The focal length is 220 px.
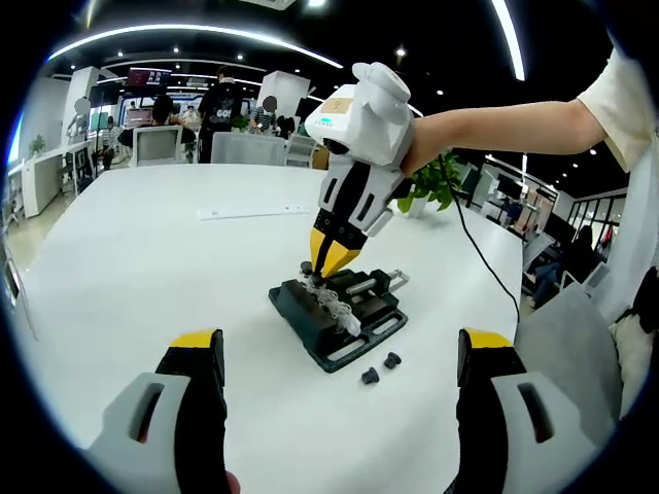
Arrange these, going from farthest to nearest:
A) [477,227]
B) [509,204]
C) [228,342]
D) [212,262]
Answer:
[509,204] > [477,227] > [212,262] > [228,342]

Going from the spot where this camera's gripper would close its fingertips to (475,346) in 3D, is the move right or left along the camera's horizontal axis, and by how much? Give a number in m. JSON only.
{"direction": "right", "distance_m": 0.060}

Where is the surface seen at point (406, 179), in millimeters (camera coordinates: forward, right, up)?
(187, 63, 54)

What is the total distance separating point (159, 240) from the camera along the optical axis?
30.2 centimetres

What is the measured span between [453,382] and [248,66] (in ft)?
20.59

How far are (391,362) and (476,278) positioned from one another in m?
0.42

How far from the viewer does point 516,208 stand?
11.661ft

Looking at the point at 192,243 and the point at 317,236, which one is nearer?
the point at 317,236

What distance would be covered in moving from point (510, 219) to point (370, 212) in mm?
5123

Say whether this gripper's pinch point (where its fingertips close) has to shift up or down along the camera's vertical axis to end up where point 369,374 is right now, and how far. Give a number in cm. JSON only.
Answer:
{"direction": "down", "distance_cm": 8.4}

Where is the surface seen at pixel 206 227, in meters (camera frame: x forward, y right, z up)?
(0.390, -0.271, 0.021)

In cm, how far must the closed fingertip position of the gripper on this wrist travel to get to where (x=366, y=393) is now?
12.6

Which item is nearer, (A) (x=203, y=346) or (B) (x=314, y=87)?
(A) (x=203, y=346)

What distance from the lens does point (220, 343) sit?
9.7 cm

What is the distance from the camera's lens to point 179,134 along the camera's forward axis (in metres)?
1.29

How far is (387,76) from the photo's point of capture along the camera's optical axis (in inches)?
4.33

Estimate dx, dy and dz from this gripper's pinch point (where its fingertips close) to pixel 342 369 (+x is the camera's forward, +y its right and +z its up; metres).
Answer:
(0.090, 0.002, -0.085)

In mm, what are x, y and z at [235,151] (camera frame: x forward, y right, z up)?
(1102, -600, 506)

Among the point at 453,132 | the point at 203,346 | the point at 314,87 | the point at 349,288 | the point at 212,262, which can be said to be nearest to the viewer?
the point at 203,346

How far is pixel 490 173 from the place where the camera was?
14.750ft

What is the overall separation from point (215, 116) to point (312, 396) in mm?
2636

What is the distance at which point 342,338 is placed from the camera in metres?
0.23

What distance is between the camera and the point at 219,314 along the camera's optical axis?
22.5cm

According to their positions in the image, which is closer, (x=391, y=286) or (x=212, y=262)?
(x=212, y=262)

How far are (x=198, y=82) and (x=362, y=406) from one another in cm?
666.7

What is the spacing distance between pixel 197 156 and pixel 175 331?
8.499 feet

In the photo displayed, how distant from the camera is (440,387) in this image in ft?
0.64
